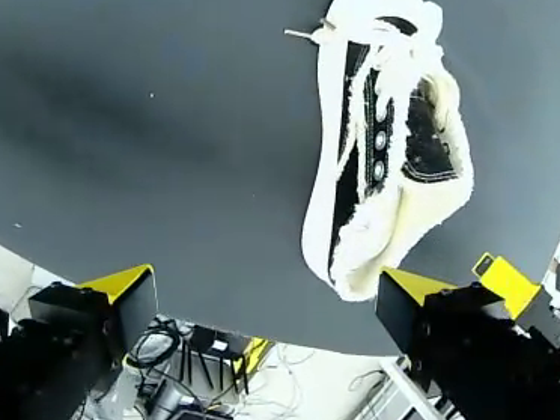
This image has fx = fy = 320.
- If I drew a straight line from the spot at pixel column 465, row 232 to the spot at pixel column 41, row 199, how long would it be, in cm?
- 43.8 cm
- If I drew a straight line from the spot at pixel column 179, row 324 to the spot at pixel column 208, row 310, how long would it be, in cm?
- 84.3 cm
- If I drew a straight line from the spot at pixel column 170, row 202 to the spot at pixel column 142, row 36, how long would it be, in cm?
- 12.8 cm
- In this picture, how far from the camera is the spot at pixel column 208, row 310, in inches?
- 10.7 in
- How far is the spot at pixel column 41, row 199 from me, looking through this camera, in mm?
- 204 mm
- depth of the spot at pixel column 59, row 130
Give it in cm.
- 19.4 cm
